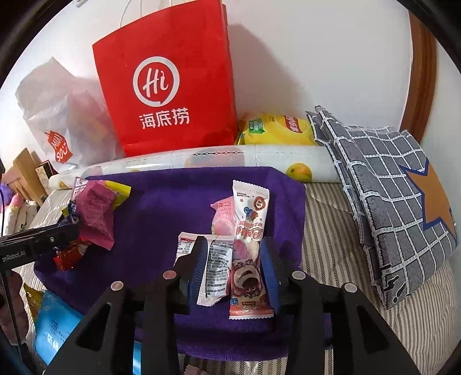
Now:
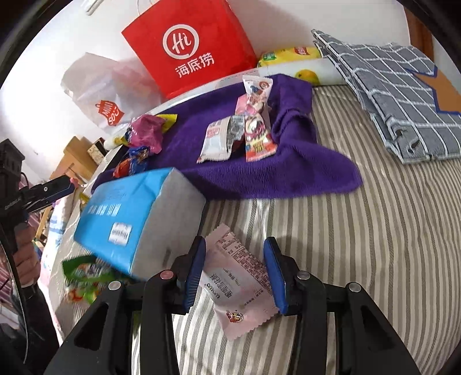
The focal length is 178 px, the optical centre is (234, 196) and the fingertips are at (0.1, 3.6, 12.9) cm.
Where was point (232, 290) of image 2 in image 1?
out of view
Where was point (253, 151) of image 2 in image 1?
[240, 307]
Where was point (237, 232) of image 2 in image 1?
out of view
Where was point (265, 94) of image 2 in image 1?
[261, 222]
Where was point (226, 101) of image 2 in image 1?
[196, 186]
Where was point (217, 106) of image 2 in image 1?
[183, 189]
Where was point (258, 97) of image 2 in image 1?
[252, 226]
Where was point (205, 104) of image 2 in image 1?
[168, 181]
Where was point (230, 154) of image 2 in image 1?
[210, 303]
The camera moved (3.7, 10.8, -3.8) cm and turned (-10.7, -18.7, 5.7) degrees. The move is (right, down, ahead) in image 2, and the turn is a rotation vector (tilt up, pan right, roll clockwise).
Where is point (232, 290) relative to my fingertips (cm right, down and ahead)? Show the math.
Same point in image 1: out of view, so can't triangulate
Depth by eye ≈ 9.9 cm
Right of the camera ≈ -0.1 cm
Down from the camera ≈ 5.8 cm
Offset = (right, down, depth) - fingertips = (-0.1, 5.8, 9.9) - (0.1, 3.6, 12.9) = (-0.2, 2.2, -3.0) cm
Would the fingertips close on that exact spot? maybe
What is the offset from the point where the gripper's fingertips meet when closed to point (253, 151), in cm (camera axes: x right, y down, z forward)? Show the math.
Same point in image 1: (240, 307)
Lens distortion: too large to triangulate
Depth by eye ≈ 17.0 cm
Right of the camera = (x - centre x) × depth / focal length = (253 - 234) × 17.0 / 178 = 1.8 cm
Down from the camera = (y - centre y) × depth / focal length = (151 - 196) × 17.0 / 178 = -4.3 cm
Offset = (right, down, depth) - fingertips = (1.8, -4.3, 17.0) - (0.1, 3.6, 12.9) = (1.7, -7.9, 4.1) cm
Would the fingertips close on that exact spot? no
